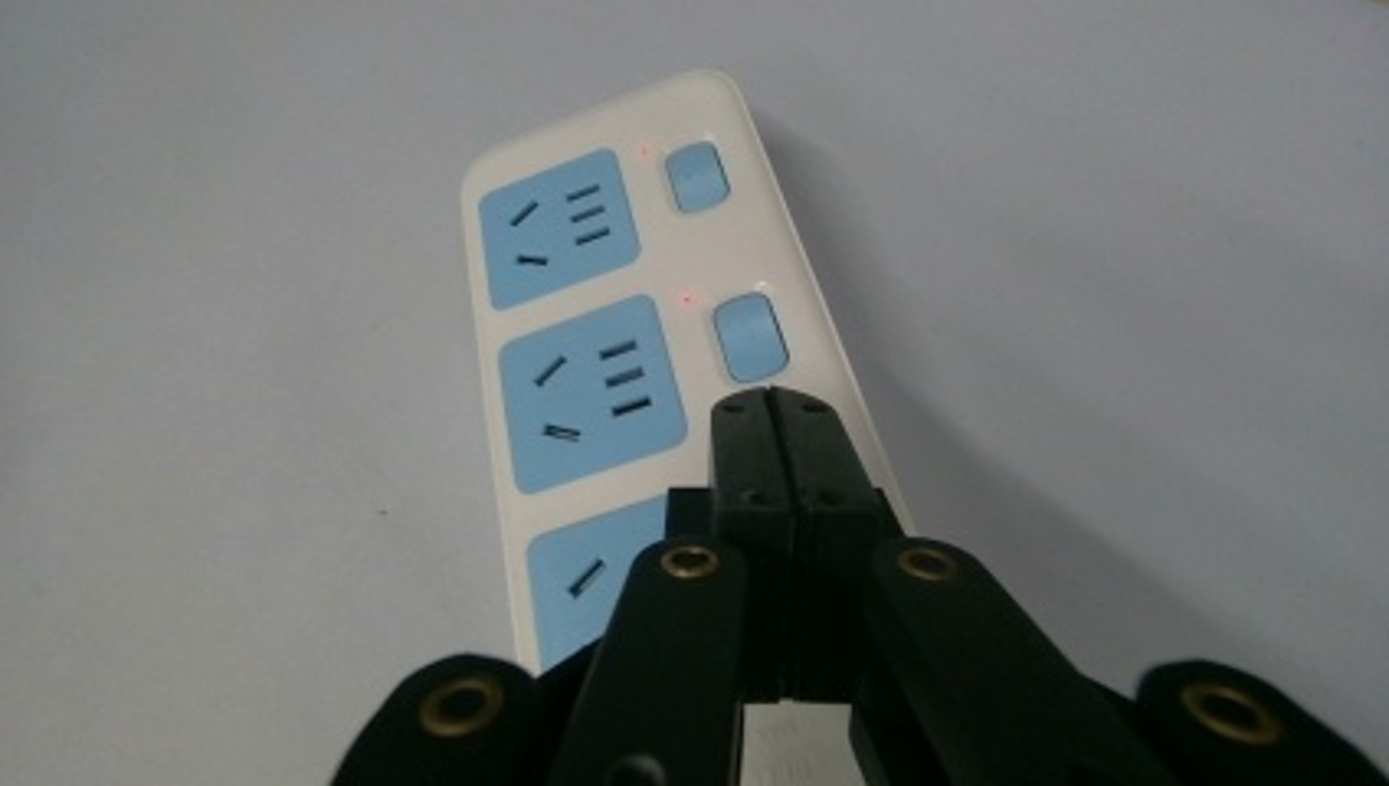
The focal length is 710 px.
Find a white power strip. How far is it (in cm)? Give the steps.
Position in the image: (650, 302)
Opposite edges: (491, 419), (818, 293)
Apparent size = sqrt((818 - 491)**2 + (419 - 293)**2) = 350 px
Actual size ~ 6.8 cm
Distance from the camera = focal length * actual size / apparent size = 710 * 6.8 / 350 = 13.8 cm
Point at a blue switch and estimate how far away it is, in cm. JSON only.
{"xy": [692, 165], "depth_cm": 15.4}
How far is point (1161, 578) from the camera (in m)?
0.126
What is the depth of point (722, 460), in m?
0.085
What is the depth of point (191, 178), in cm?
24.6
